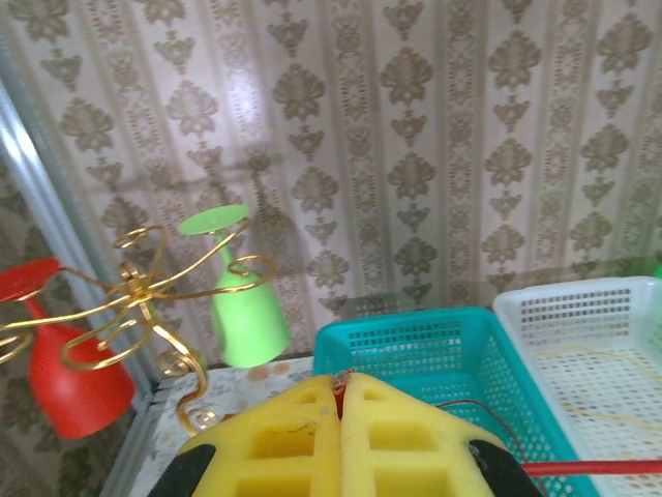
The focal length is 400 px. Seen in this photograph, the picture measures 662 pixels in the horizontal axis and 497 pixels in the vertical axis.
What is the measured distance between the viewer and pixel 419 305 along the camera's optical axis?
2.261ft

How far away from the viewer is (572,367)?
1.960 ft

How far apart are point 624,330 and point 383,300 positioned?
377 millimetres

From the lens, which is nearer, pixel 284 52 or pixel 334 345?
pixel 284 52

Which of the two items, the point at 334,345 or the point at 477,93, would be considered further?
the point at 334,345

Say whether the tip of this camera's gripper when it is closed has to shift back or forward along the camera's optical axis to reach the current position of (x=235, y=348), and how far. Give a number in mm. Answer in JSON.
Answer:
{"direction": "forward", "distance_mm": 352}

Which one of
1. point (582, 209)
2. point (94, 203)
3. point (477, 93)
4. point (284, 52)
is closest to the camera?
point (284, 52)

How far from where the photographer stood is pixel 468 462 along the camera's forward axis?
5.9cm

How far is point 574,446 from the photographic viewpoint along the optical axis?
39.1 cm

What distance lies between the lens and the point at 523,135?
562mm

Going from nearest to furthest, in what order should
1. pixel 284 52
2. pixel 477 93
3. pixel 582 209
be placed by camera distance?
1. pixel 284 52
2. pixel 477 93
3. pixel 582 209

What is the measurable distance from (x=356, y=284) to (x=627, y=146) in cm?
44.8

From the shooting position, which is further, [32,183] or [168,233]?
[168,233]

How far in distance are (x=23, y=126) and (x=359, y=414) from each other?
602mm

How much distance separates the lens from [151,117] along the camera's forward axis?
52.8cm

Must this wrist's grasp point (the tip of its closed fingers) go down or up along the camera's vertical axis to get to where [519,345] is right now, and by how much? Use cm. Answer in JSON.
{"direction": "down", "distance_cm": 9.0}

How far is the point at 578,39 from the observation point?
509 millimetres

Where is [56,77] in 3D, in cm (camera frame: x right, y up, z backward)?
(-34.8, 21.5, -49.9)

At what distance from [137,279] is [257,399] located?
1.188 feet

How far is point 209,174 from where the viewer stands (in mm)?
568

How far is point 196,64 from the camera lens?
1.645ft

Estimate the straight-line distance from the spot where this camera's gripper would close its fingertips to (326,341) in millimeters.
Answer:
502

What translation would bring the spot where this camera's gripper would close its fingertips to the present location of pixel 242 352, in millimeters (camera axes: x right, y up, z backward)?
(-104, -80, -353)

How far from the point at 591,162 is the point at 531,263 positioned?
0.177m

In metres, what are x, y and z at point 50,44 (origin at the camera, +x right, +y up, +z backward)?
(-0.343, 0.247, -0.482)

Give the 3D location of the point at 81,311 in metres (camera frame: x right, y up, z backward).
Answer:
(-0.380, -0.093, -0.599)

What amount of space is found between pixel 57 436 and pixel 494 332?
0.597 meters
